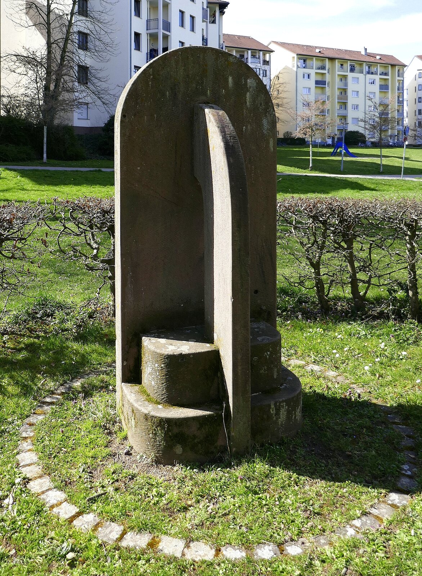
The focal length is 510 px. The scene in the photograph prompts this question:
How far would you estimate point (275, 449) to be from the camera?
3.56 meters

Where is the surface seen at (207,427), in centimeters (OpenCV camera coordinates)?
(-2, 94, 342)

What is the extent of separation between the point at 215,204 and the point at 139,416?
1.55 metres

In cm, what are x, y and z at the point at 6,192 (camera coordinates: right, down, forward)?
(-627, -293, 1558)

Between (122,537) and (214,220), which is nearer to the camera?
(122,537)

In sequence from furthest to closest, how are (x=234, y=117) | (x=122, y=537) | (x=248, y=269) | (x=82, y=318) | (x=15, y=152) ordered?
(x=15, y=152)
(x=82, y=318)
(x=234, y=117)
(x=248, y=269)
(x=122, y=537)

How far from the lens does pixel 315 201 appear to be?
6.71 metres

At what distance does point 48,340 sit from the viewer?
5.91 meters

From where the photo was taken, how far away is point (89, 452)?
360 centimetres

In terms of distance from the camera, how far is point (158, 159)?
3.80 meters

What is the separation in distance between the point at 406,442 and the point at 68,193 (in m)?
13.6

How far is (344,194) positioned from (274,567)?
18.1 m

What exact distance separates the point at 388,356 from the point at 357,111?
7035 centimetres

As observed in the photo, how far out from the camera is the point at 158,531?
9.33 ft

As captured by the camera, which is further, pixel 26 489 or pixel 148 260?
pixel 148 260

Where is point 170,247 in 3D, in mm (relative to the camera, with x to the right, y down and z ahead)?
(-314, -317, 3939)

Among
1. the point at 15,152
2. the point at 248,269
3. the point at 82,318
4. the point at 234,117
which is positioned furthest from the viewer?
the point at 15,152

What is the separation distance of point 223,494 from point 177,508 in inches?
11.6

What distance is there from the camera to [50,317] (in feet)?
21.8

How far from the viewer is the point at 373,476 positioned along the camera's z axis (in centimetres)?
335

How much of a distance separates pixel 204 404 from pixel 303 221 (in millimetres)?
3523

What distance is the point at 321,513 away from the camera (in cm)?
298
